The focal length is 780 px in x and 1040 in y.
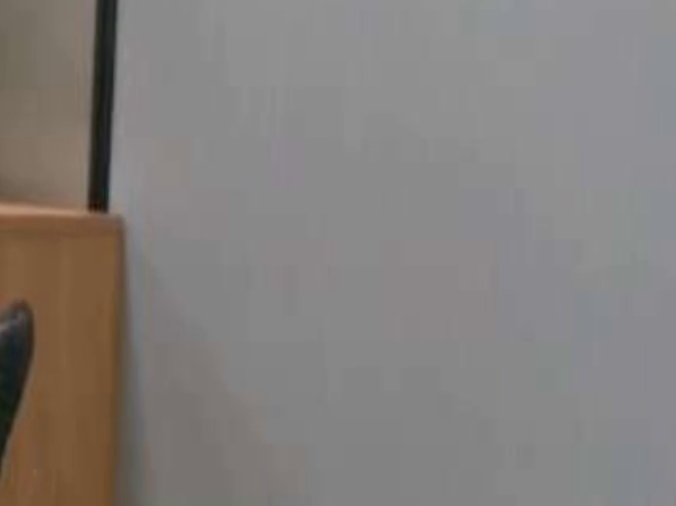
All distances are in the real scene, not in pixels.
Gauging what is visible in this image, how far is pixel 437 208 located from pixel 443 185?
0.64 inches

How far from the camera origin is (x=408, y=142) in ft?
2.377

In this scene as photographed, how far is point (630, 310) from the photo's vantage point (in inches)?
27.31

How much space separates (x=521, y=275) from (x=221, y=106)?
305 mm

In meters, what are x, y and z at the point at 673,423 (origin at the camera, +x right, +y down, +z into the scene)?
(0.293, 0.113, 0.687)

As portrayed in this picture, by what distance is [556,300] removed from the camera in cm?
71.3

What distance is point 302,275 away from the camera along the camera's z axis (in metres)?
0.740

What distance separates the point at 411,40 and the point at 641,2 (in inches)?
7.72

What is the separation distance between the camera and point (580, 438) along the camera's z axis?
712 millimetres

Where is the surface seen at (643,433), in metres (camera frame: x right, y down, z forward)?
(0.270, 0.121, 0.696)

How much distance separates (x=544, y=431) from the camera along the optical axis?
0.721 meters

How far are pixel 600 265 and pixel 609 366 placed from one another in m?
0.068

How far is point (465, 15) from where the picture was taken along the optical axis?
714 mm

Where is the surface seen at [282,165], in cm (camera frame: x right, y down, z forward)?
(-5.4, -6.2, 74.0)

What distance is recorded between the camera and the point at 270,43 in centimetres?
73.8

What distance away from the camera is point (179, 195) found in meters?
0.752

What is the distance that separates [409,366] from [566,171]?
0.632 ft

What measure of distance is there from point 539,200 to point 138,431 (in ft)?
1.380
